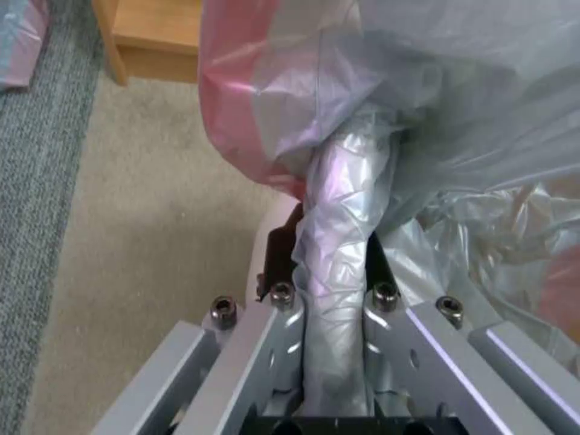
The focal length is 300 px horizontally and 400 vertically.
| pixel (200, 240) observed depth | 15.4 in. |
| pixel (139, 22) observed depth | 15.9 in. |
| sensor-to-pixel (80, 365) distance | 12.5 in. |
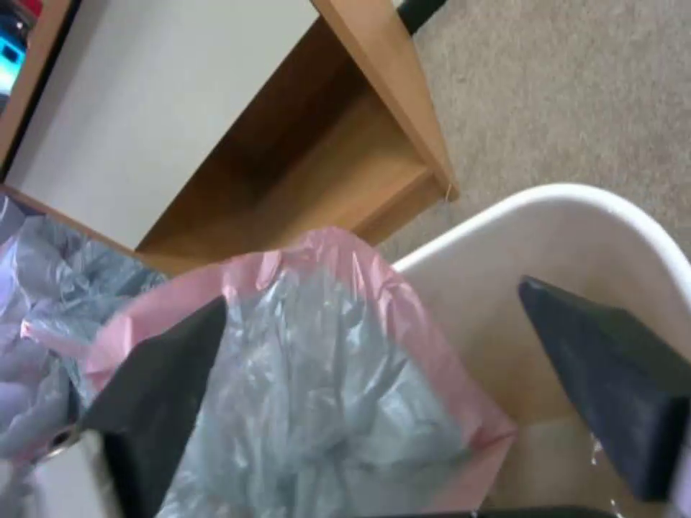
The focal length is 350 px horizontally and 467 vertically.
| pixel (273, 90) observed depth | 28.7 in. |
| pixel (113, 178) observed depth | 16.7 in. |
| sensor-to-pixel (271, 129) distance | 30.8 in. |
